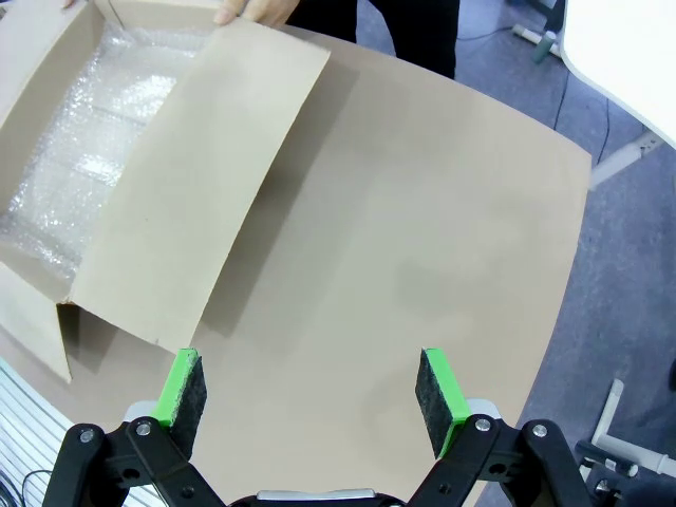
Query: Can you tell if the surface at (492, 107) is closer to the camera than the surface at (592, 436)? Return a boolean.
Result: true
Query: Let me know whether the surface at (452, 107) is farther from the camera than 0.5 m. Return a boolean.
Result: false
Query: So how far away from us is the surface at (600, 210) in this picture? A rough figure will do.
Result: Around 1.35 m.
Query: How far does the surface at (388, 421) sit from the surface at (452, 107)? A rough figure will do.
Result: Roughly 0.37 m in a straight line.
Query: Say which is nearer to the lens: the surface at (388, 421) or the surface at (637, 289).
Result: Closer: the surface at (388, 421)
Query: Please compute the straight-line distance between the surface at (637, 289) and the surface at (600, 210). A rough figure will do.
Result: Close to 0.39 m.
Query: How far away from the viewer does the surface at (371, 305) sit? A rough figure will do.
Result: Roughly 0.39 m.
